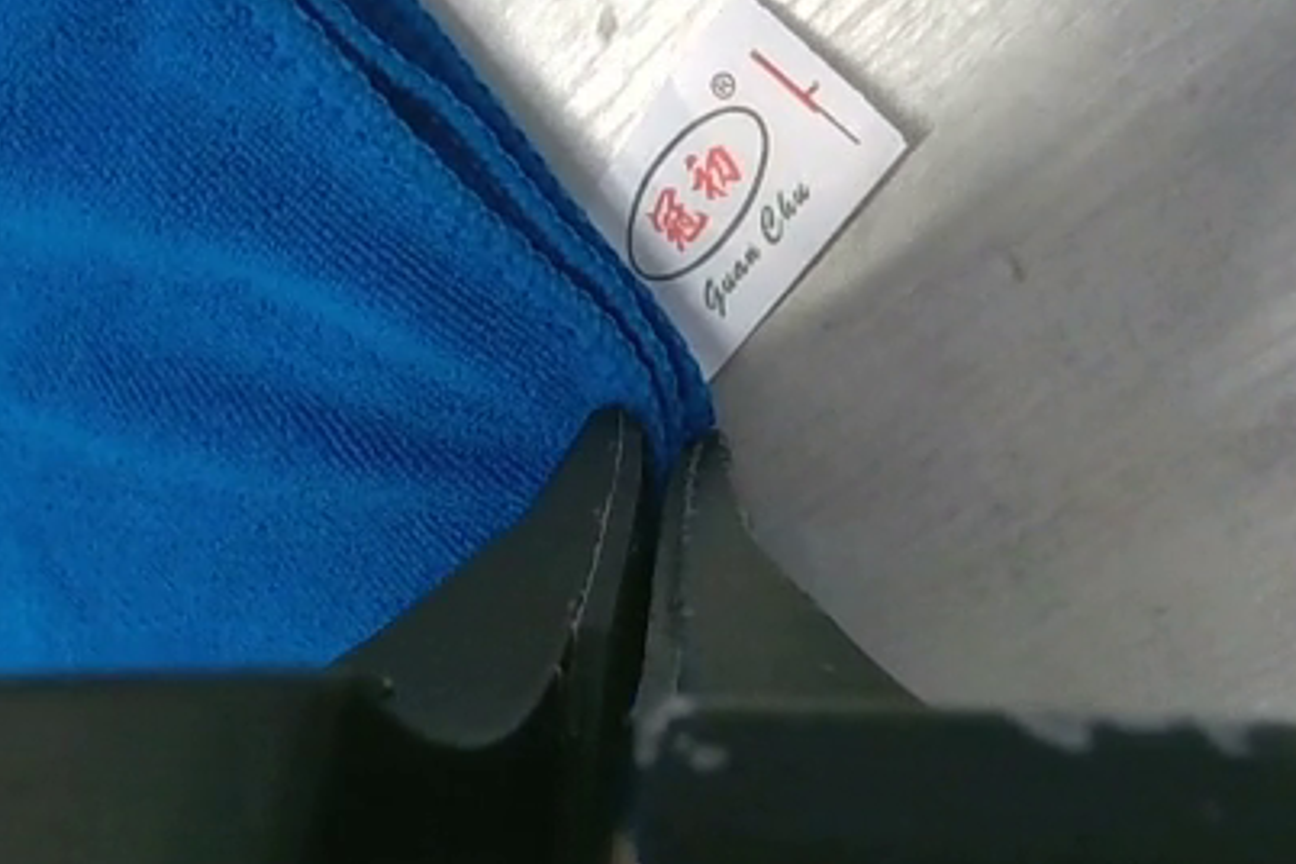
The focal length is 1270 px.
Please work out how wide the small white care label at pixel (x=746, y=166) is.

3.3 cm.

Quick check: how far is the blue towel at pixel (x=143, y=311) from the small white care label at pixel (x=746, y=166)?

7.8 cm.

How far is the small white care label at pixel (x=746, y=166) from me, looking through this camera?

14.3 cm.

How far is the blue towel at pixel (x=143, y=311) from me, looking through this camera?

15.9 cm.

